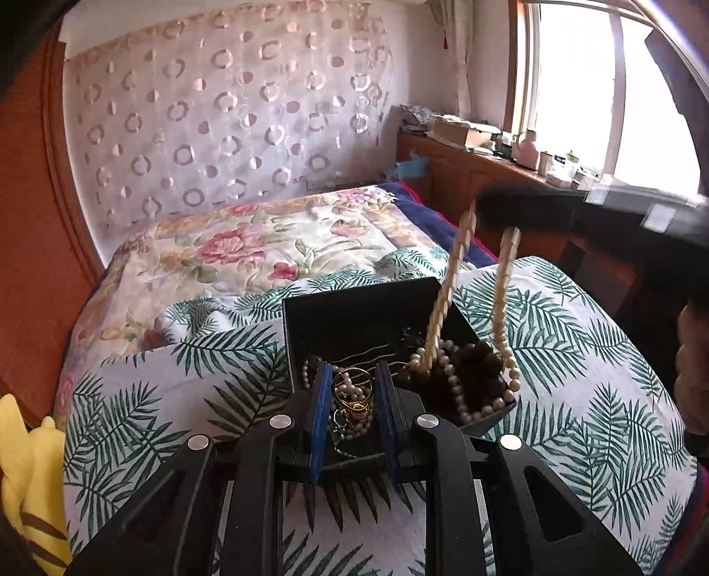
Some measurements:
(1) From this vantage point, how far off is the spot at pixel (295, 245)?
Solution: 35.9 inches.
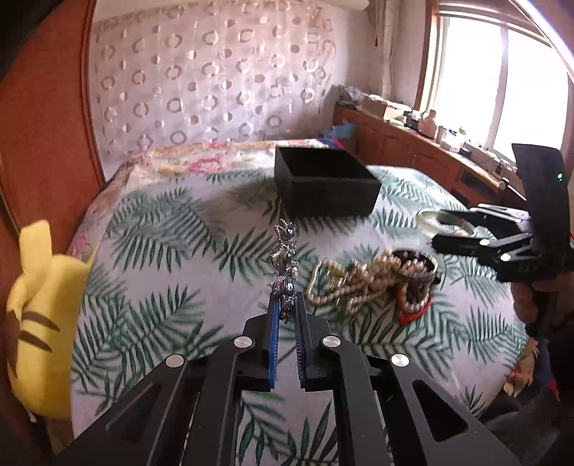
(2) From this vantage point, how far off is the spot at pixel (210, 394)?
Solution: 2.0 inches.
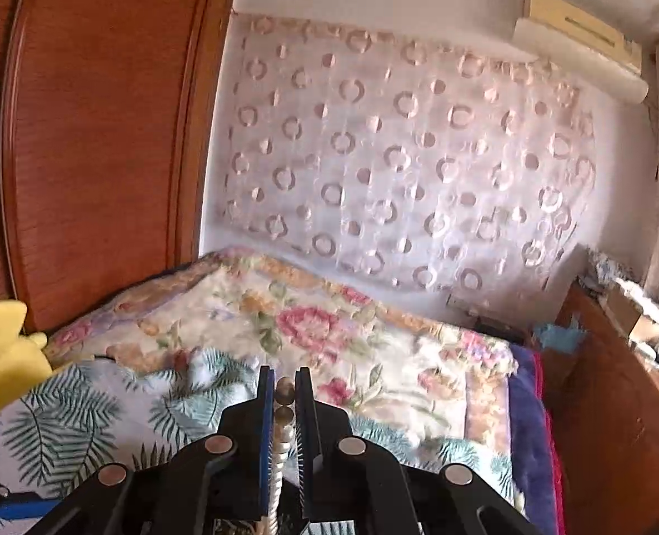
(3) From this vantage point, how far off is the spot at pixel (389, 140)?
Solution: 72.4 inches.
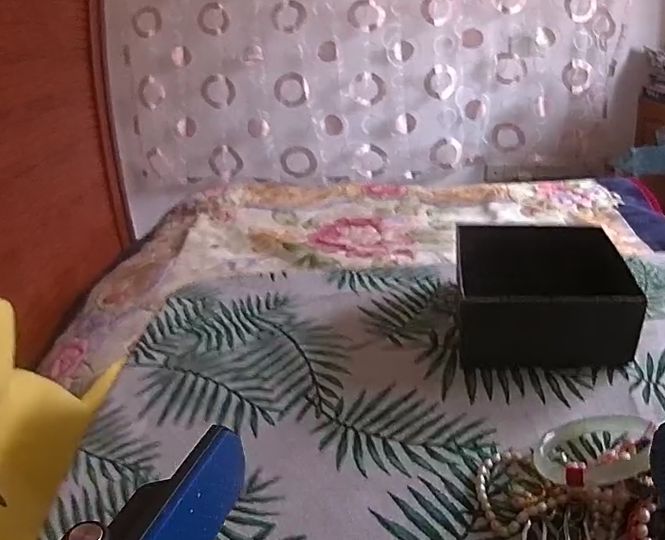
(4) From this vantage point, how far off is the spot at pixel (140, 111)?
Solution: 83.6 inches.
